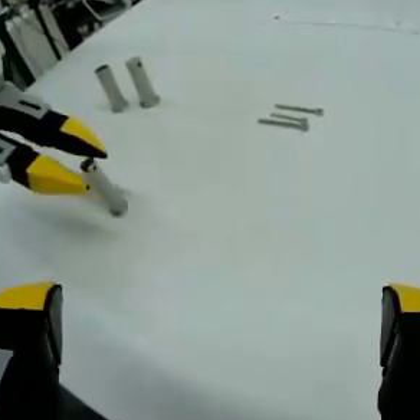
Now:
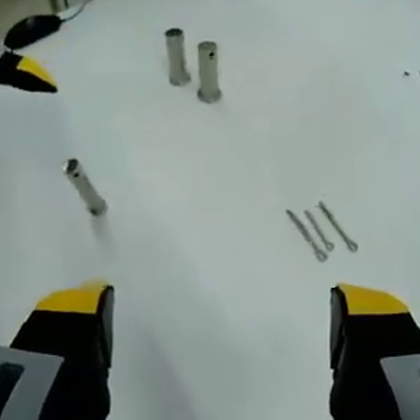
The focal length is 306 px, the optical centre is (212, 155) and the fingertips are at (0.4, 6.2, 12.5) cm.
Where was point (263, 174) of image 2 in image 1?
[226, 116]
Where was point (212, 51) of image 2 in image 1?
[138, 61]
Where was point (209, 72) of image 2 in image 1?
[143, 82]
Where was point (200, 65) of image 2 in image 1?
[134, 80]
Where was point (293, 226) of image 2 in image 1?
[269, 126]
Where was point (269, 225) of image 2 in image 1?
[253, 141]
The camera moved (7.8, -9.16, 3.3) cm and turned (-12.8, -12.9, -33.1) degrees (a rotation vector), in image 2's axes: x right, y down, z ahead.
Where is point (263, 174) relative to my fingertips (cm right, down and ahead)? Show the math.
In image 1: (226, 116)
Lens distortion: small
With the camera's turn undone = (226, 116) rotated by (12.8, 12.9, 33.1) degrees = (338, 80)
Shift in y = 80 - 174 = -94 px
Pixels from centre = 80 - 155 = -75 px
Depth = (focal length * move down - pixels from centre * move ahead) / shift = (306 * (-9.16) - (-75) * 3.3) / (-94) = (-2802.96 - (-247.5)) / (-94) = -2555.46 / (-94) = 27.2 cm
Right of the camera ~ 4.7 cm
Down from the camera ~ 1.7 cm
Offset = (right, down, depth) - fingertips = (4.7, 1.7, 27.2) - (0.4, 6.2, 12.5) = (4.3, -4.5, 14.7) cm
Is that point where the fingertips would close? no
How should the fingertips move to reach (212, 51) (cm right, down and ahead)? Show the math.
In image 1: (138, 61)
Lens distortion: small
With the camera's turn undone = (138, 61) rotated by (12.8, 12.9, 33.1) degrees = (290, -25)
Shift in x = 290 - 212 = 78 px
Pixels from centre = 290 - 212 = 78 px
Depth = (focal length * move right - pixels from centre * move ahead) / shift = (306 * 7.8 - 78 * 3.3) / 78 = (2386.8 - 257.4) / 78 = 2129.4 / 78 = 27.3 cm
Right of the camera ~ 0.0 cm
Down from the camera ~ -9.7 cm
Offset = (right, down, depth) - fingertips = (0.0, -9.7, 27.3) - (0.4, 6.2, 12.5) = (-0.4, -15.9, 14.8) cm
Is that point where the fingertips would close? no
